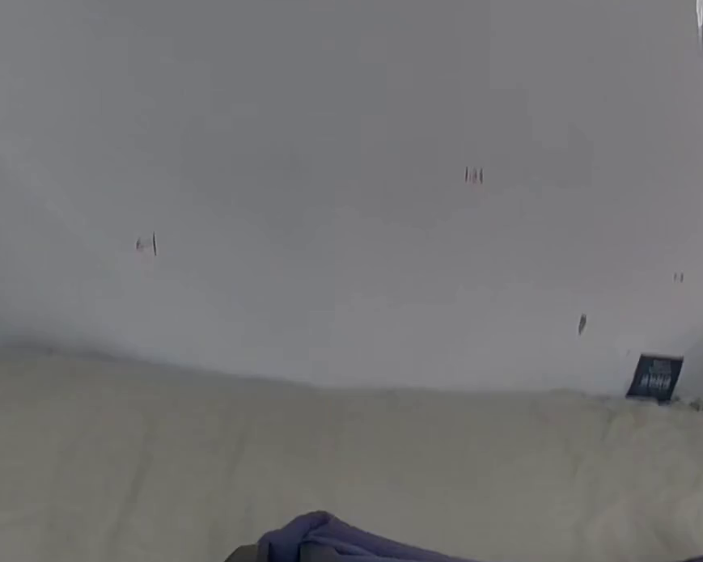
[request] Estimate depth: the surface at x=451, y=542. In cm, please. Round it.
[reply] Roughly 55cm.
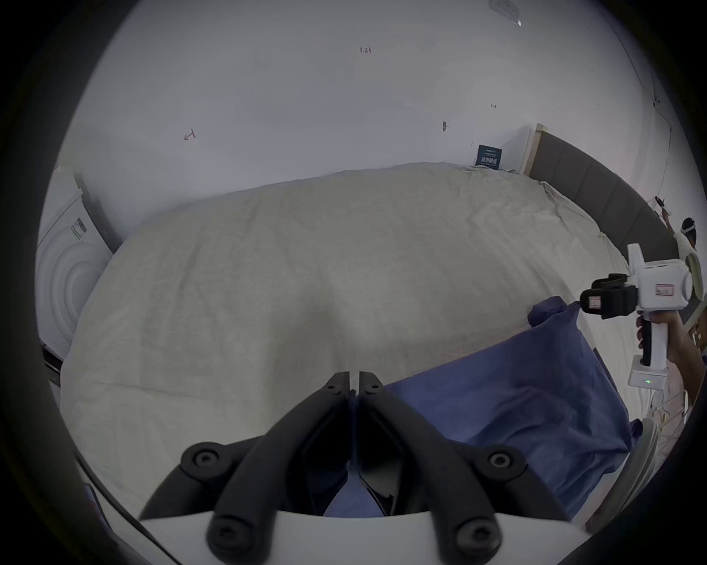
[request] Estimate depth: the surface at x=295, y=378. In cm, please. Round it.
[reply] Roughly 23cm.
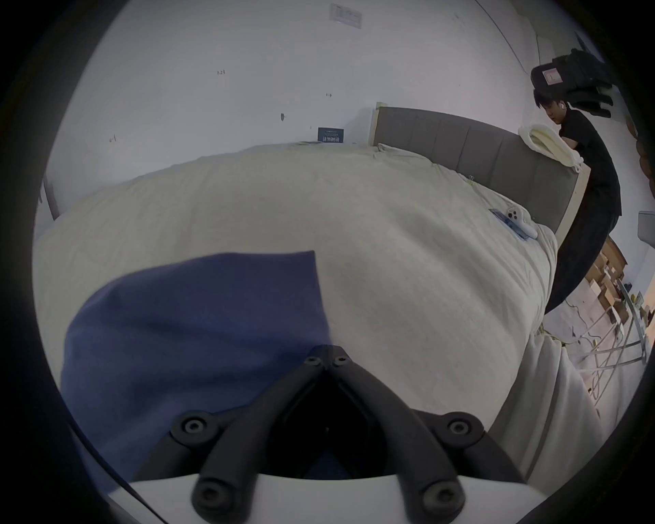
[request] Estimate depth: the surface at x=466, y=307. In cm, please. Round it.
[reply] Roughly 18cm.
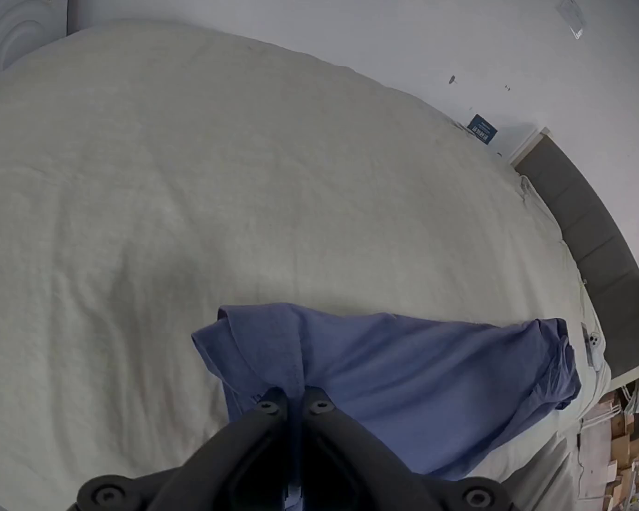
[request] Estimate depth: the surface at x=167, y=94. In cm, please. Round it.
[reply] Roughly 30cm.
